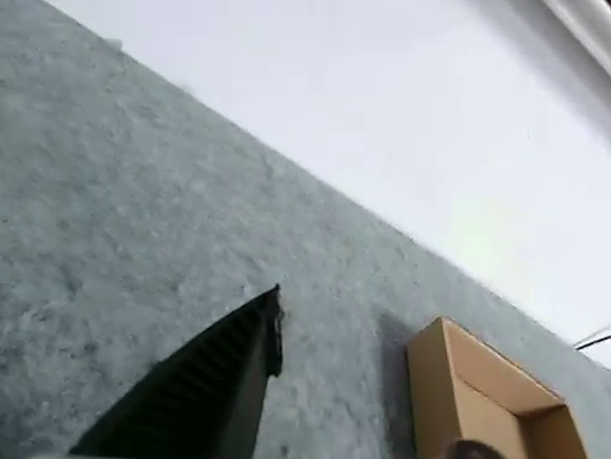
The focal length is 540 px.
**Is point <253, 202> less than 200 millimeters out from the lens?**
no

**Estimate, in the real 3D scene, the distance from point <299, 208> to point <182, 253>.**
around 150 millimeters

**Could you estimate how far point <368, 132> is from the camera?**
around 489 millimeters

